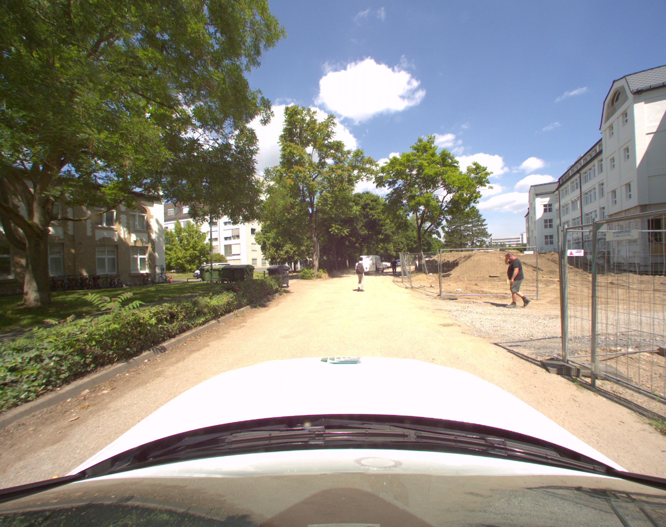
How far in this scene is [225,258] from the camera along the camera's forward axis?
1900 inches

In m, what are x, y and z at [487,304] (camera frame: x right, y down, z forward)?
(5.23, 1.47, 8.70)

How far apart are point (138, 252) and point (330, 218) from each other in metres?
17.1

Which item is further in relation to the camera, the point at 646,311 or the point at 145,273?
the point at 145,273

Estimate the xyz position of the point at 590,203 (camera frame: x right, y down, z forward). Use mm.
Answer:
(44870, -10201, 44170)

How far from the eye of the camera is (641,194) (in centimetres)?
2481

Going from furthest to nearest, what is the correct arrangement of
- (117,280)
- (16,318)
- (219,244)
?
(219,244)
(117,280)
(16,318)

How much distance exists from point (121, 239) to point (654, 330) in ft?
93.0

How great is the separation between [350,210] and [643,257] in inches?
1174

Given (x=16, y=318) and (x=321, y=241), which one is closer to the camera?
(x=16, y=318)

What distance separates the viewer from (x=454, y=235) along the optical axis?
3078 inches

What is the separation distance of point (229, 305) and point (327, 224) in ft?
54.7

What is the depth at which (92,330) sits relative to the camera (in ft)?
11.5

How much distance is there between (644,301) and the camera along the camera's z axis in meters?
8.25

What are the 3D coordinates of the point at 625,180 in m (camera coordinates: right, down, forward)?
(31.29, -8.75, 27.13)

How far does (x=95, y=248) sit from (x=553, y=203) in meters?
86.1

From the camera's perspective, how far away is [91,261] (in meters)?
18.4

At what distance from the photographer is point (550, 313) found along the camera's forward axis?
279 inches

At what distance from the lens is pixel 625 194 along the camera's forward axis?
27.3 meters

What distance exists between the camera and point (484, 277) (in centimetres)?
1774

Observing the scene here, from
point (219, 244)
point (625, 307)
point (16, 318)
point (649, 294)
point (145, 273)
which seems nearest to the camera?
point (16, 318)

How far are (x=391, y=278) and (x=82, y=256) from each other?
22923 mm

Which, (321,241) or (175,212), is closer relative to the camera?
(321,241)
